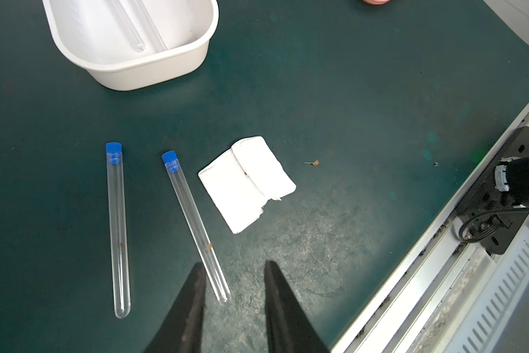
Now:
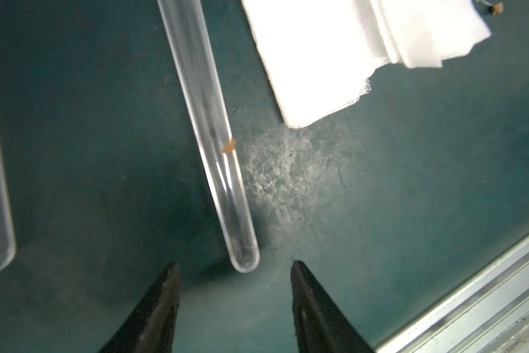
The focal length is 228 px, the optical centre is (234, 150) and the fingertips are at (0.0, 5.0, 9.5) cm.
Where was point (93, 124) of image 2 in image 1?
[158, 248]
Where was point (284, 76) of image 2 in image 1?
[228, 213]
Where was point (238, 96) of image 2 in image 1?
[211, 224]
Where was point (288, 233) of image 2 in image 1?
[246, 285]
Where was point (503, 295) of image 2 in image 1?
[400, 306]
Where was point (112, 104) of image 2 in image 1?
[164, 238]
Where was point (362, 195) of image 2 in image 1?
[280, 259]
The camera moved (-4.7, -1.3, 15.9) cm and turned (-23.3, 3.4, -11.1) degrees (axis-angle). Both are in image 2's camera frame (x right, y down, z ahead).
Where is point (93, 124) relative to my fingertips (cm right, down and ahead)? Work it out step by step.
In image 1: (158, 248)
Lens distortion: small
With the camera's turn undone = (158, 248) rotated by (23.3, -3.4, 11.1) degrees = (141, 135)
Disparity in x = 141 − 93 = 48 px
Pixels from centre = 141 − 234 = -93 px
Depth = (focal length × move right − pixels from centre × move ahead) ÷ disparity = (228 × (-4.7) − (-93) × 15.9) ÷ 48 = (-1071.6 − (-1478.7)) ÷ 48 = 407.1 ÷ 48 = 8.5 cm
Right of the camera = (x − centre x) × depth ÷ focal length = (93 − 234) × 8.5 ÷ 228 = -5.3 cm
Down from the camera = (y − centre y) × depth ÷ focal length = (124 − 150) × 8.5 ÷ 228 = -1.0 cm
Offset = (right, down, depth) − fingertips = (-5.3, -1.0, 8.5) − (0.0, 5.0, 9.5) = (-5.3, -6.0, -1.0) cm
Would the fingertips close on that exact spot? no
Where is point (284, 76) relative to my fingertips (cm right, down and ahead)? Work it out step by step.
In image 1: (228, 213)
Lens distortion: small
With the camera's turn undone = (228, 213) rotated by (23.3, -3.4, 11.1) degrees = (212, 116)
Disparity in x = 212 − 284 = -72 px
Pixels from centre = 212 − 234 = -22 px
Depth = (focal length × move right − pixels from centre × move ahead) ÷ disparity = (228 × (-4.7) − (-22) × 15.9) ÷ (-72) = (-1071.6 − (-349.8)) ÷ (-72) = -721.8 ÷ (-72) = 10.0 cm
Right of the camera ≈ 2.2 cm
Down from the camera ≈ -3.0 cm
Offset = (right, down, depth) − fingertips = (2.2, -3.0, 10.0) − (0.0, 5.0, 9.5) = (2.2, -8.0, 0.5) cm
Would the fingertips close on that exact spot? no
